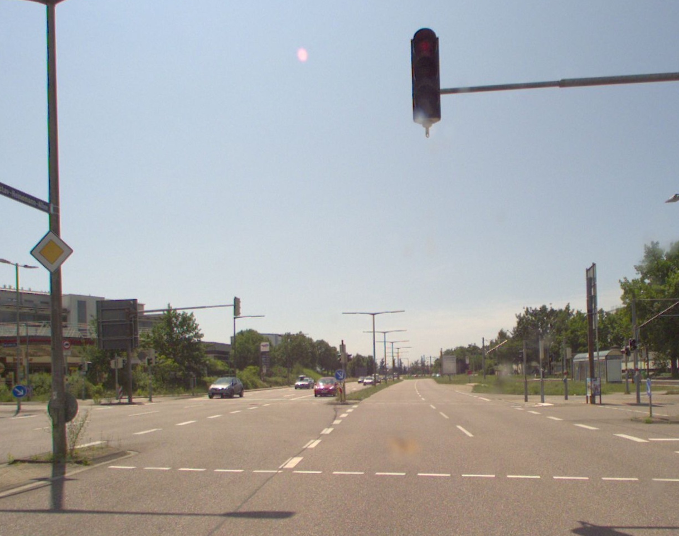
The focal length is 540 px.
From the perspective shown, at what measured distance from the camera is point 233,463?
9.46 m

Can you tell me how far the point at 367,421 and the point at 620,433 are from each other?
8356 millimetres

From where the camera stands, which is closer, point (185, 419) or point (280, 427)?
point (280, 427)

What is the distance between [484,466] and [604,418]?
35.9 feet

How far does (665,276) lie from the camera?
58.5m

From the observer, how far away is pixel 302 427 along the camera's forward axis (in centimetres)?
1625

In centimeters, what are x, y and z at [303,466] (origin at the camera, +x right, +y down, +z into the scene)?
(-62, 337, 895)

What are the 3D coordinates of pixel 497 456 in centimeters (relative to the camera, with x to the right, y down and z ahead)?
(297, 347, 947)

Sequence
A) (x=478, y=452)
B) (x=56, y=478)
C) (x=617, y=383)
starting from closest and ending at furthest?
1. (x=56, y=478)
2. (x=478, y=452)
3. (x=617, y=383)

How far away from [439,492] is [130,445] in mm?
8686

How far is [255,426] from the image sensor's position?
667 inches

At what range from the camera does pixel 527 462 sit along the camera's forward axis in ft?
28.3

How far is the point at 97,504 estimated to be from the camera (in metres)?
6.63

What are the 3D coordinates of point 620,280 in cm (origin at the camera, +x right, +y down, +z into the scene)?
(3264, 134, 6065)

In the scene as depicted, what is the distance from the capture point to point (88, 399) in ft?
156

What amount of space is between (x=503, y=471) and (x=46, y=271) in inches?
358

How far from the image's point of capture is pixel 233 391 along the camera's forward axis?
40.9 m

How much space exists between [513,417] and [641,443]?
315 inches

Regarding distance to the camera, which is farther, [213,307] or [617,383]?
[617,383]

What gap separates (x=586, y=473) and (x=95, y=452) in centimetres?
921

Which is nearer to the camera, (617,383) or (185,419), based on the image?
(185,419)

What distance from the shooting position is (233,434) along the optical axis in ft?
47.7

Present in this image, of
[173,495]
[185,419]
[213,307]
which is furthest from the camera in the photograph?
[213,307]
